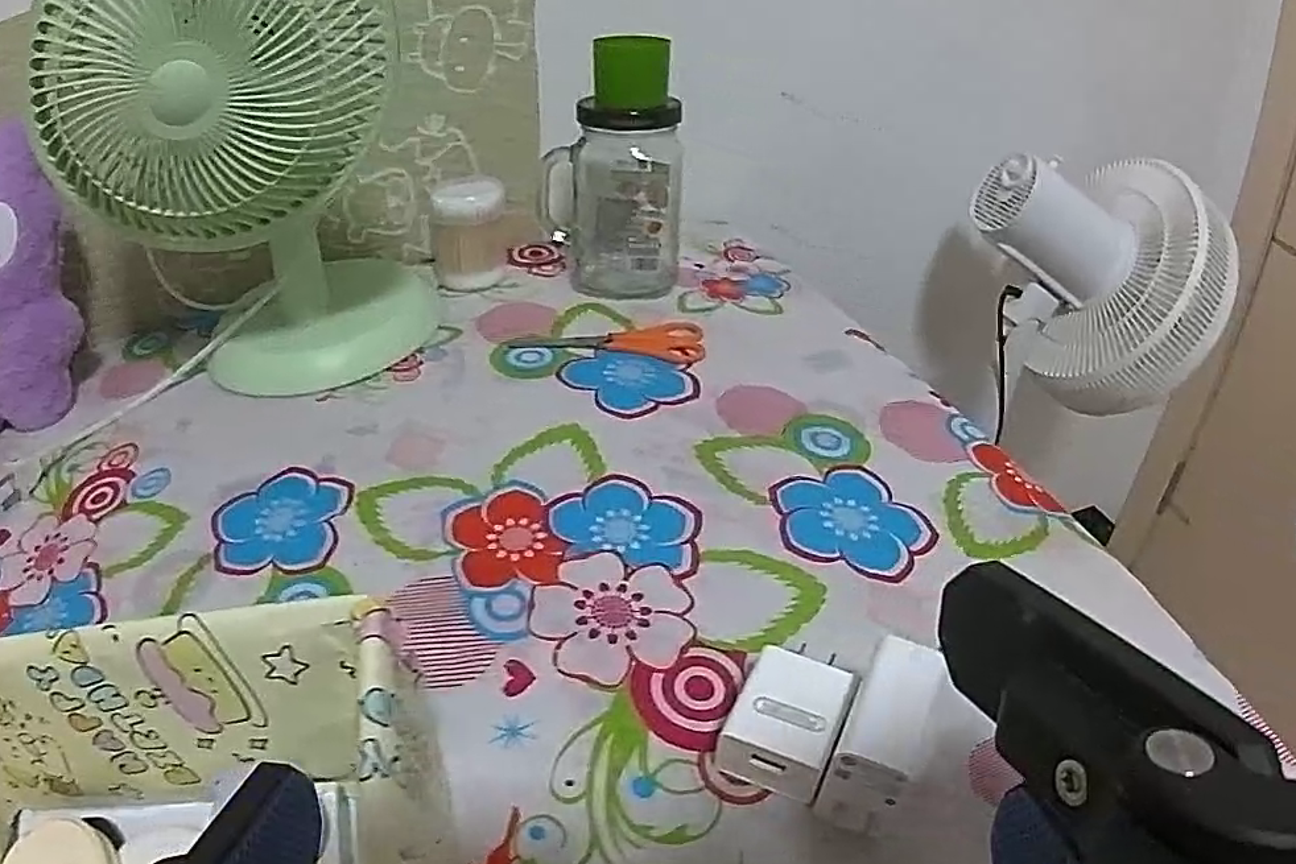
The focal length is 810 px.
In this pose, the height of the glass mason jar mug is 0.125m.
